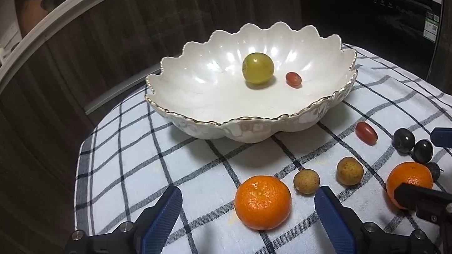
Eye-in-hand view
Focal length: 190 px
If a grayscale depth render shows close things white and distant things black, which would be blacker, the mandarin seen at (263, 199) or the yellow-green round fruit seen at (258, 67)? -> the yellow-green round fruit
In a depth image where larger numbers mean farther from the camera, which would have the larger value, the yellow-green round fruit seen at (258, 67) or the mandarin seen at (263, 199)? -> the yellow-green round fruit
